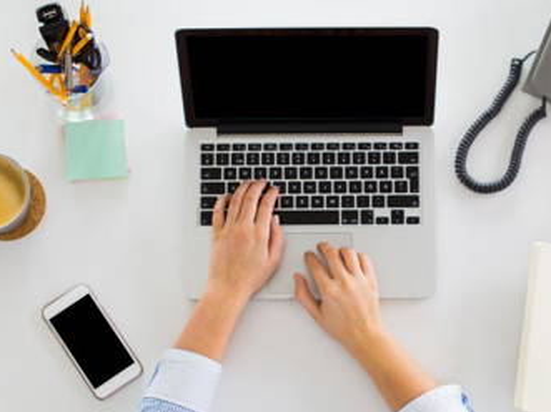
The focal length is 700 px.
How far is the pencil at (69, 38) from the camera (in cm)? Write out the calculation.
Edge pixels: (77, 22), (59, 58)
Real span across the view ~ 5.5 cm
Span in the image = sqrt((77 - 59)**2 + (58 - 22)**2) = 40 px
Distance from the camera = focal length * real span / span in the image = 700 * 5.5 / 40 = 96.2 cm
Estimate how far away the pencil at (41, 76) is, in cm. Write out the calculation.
Edge pixels: (11, 49), (66, 101)
Real span across the view ~ 10.3 cm
Span in the image = sqrt((66 - 11)**2 + (101 - 49)**2) = 76 px
Distance from the camera = focal length * real span / span in the image = 700 * 10.3 / 76 = 94.9 cm
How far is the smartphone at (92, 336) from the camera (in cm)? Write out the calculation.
Edge pixels: (60, 294), (123, 387)
Real span across the view ~ 15.7 cm
Span in the image = sqrt((123 - 60)**2 + (387 - 294)**2) = 112 px
Distance from the camera = focal length * real span / span in the image = 700 * 15.7 / 112 = 98.1 cm
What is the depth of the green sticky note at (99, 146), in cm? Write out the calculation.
Edge pixels: (62, 148), (126, 148)
Real span across the view ~ 9.3 cm
Span in the image = 126 - 62 = 64 px
Distance from the camera = focal length * real span / span in the image = 700 * 9.3 / 64 = 101.7 cm
